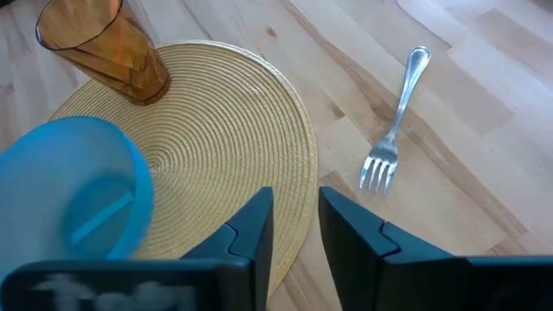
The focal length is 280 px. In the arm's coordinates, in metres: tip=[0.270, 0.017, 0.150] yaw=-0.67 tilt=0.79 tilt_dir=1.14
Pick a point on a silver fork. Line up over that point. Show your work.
Silver fork: pixel (381, 161)
Going straight down, the gripper lands at: (327, 243)
Error right in the picture ≈ 0.056 m
Error up in the picture ≈ 0.075 m
Picture right, in the arm's axes = (cos(yaw), sin(yaw)) = (cos(-0.67), sin(-0.67)) = (0.784, -0.621)
Picture up, in the arm's axes = (-sin(yaw), cos(yaw)) = (0.621, 0.784)
Move = error right * picture right + error up * picture up = 0.056 * (0.784, -0.621) + 0.075 * (0.621, 0.784) = (0.090, 0.024) m
New position = tip + move = (0.270, 0.017) + (0.090, 0.024) = (0.360, 0.041) m
Length of the move = sqrt(0.090^2 + 0.024^2) = 0.093 m
Already lined up (within 0.02 m)? 0.093 >= 0.02, so no
